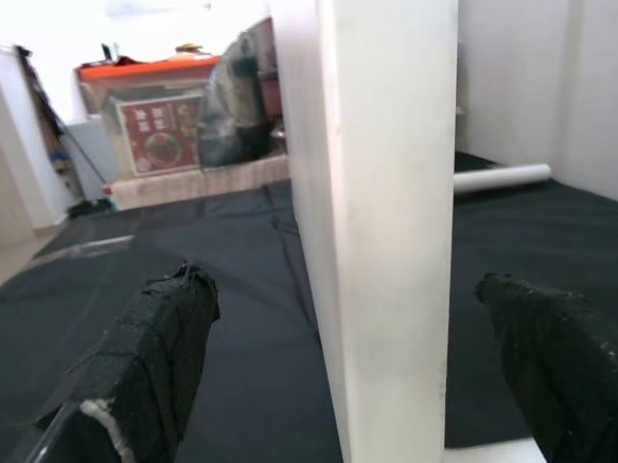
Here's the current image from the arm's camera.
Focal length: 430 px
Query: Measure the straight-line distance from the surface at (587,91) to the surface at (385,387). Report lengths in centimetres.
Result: My estimate is 65.5 cm.
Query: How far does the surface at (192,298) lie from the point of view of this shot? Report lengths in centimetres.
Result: Maybe 8.9 cm.
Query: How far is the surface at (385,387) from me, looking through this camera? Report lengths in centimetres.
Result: I'd estimate 14.8 cm.
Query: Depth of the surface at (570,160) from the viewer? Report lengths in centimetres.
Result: Approximately 66.3 cm.
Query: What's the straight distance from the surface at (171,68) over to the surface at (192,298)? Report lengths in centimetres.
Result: roughly 112.1 cm
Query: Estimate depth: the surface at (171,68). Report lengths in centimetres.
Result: Approximately 107.8 cm.
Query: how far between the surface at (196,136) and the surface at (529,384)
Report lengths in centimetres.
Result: That's roughly 114.1 cm.
